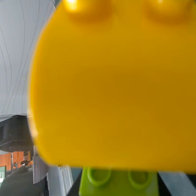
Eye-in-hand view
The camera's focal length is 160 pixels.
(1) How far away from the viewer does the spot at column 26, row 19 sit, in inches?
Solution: about 23.3 inches
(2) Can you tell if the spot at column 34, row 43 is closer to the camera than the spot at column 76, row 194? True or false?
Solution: false
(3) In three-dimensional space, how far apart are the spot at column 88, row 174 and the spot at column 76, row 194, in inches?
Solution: about 0.4 inches
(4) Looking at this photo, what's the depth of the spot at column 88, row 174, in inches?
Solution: about 2.9 inches
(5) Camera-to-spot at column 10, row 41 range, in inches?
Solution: about 25.0 inches
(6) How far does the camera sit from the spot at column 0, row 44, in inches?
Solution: about 25.0 inches
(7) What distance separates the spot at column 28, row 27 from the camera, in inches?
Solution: about 24.0 inches
